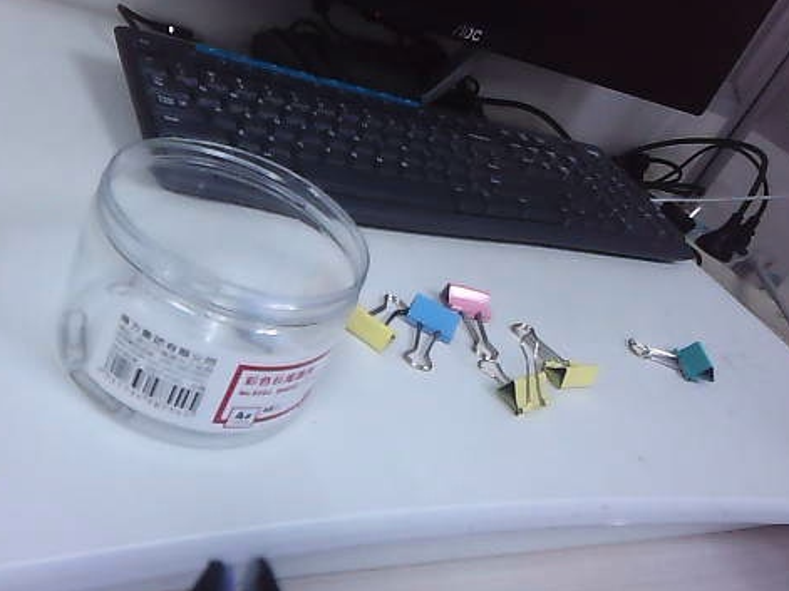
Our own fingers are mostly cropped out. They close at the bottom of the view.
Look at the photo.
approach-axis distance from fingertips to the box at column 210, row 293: 13 cm
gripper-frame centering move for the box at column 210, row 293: 2 cm to the left, 3 cm down
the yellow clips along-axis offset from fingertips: 23 cm
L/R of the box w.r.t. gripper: left
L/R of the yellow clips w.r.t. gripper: right
